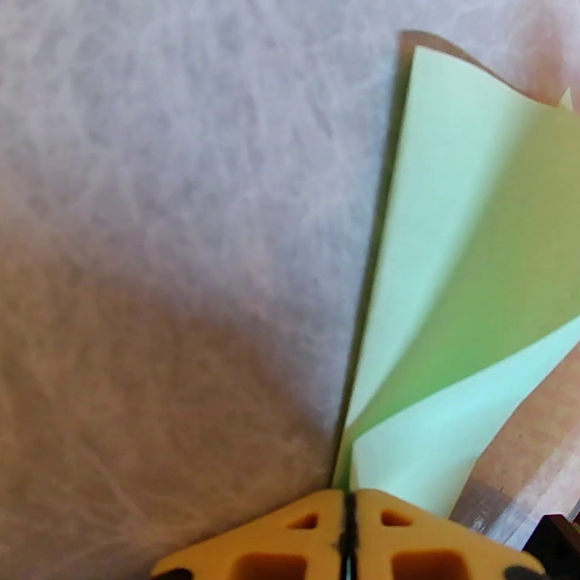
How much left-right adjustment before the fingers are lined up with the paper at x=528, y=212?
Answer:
4.6 cm to the right
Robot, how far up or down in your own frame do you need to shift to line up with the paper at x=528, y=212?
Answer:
4.0 cm up
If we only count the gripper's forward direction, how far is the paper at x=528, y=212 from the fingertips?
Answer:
3.0 cm
